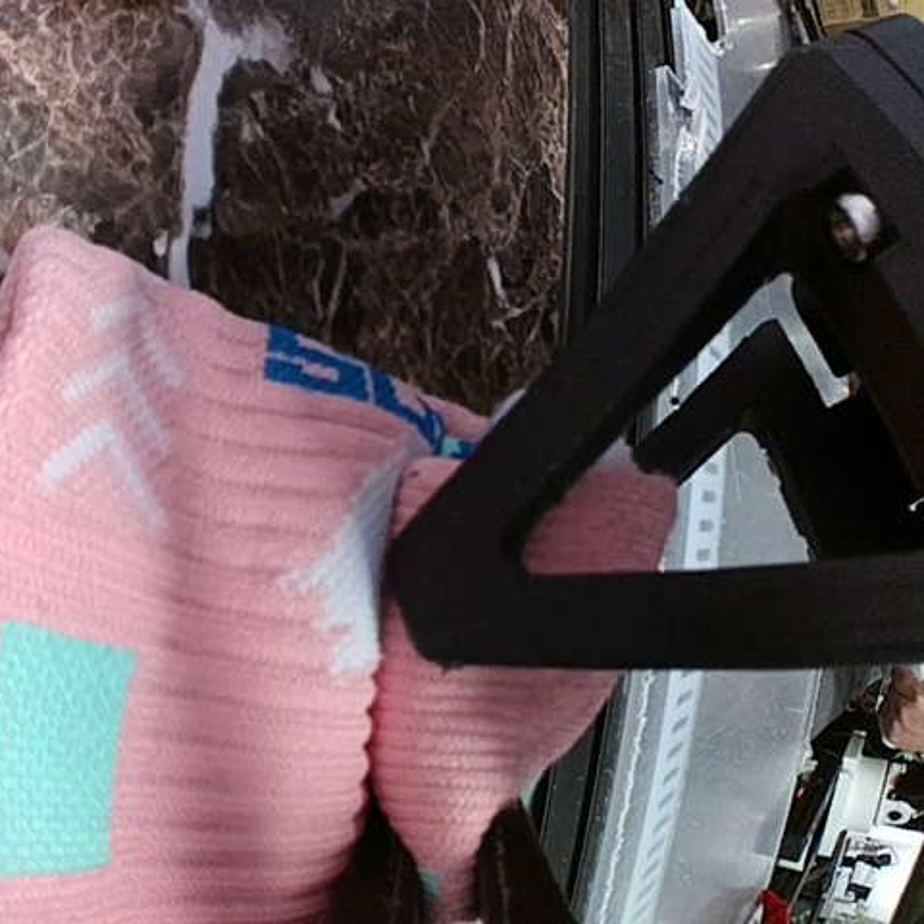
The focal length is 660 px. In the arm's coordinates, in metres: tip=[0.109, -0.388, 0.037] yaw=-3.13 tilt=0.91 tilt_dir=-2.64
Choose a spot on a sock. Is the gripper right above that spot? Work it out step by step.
Sock: at (468, 736)
Spot straight below the gripper: (335, 758)
Gap right in the image ≈ -0.010 m, after correcting for the viewing angle (in raw pixels, the point is right of the landing spot)
Gap up in the image ≈ 0.020 m
Image right, in the arm's axes = (cos(yaw), sin(yaw)) = (cos(-3.13), sin(-3.13)) = (-1.000, -0.012)
Image up, in the arm's axes = (-sin(yaw), cos(yaw)) = (0.012, -1.000)
Move = gap right × image right + gap up × image up = -0.010 × (-1.000, -0.012) + 0.020 × (0.012, -1.000) = (0.010, -0.020) m
New position = tip + move = (0.109, -0.388) + (0.010, -0.020) = (0.119, -0.408) m
Distance to move = √(0.010² + (-0.020)²) = 0.022 m
Lined up (within 0.02 m)? 0.022 ≥ 0.02, so no
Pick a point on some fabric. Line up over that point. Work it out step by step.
Fabric: at (143, 626)
Spot straight below the gripper: (335, 758)
Gap right in the image ≈ -0.042 m
Gap up in the image ≈ 0.037 m
Image right, in the arm's axes = (cos(yaw), sin(yaw)) = (cos(-3.13), sin(-3.13)) = (-1.000, -0.012)
Image up, in the arm's axes = (-sin(yaw), cos(yaw)) = (0.012, -1.000)
Move = gap right × image right + gap up × image up = -0.042 × (-1.000, -0.012) + 0.037 × (0.012, -1.000) = (0.042, -0.036) m
New position = tip + move = (0.109, -0.388) + (0.042, -0.036) = (0.151, -0.424) m
Distance to move = √(0.042² + (-0.036)²) = 0.055 m
Lined up before moving (within 0.02 m)? 0.055 ≥ 0.02, so no
